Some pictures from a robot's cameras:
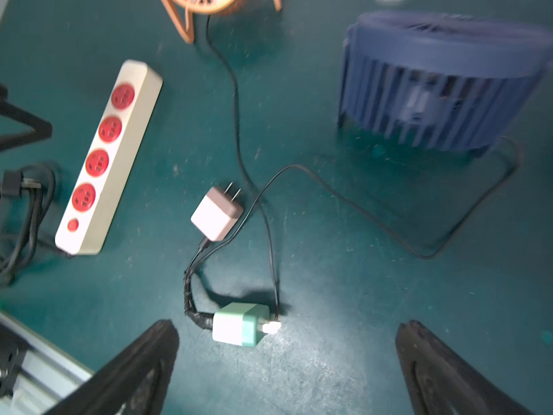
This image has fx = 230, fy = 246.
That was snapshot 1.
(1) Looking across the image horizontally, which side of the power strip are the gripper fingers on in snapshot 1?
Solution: right
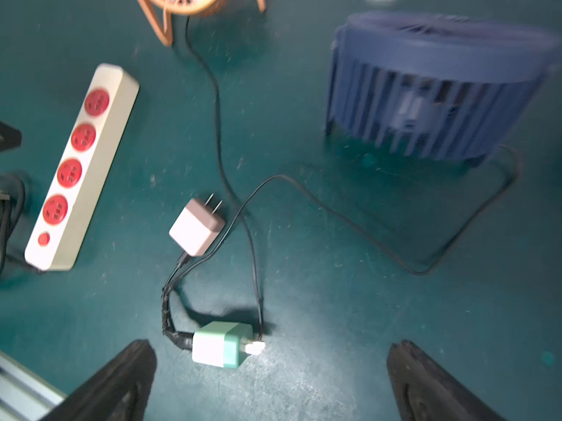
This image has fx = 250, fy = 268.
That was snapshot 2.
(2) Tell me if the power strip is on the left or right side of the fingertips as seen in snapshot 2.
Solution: left
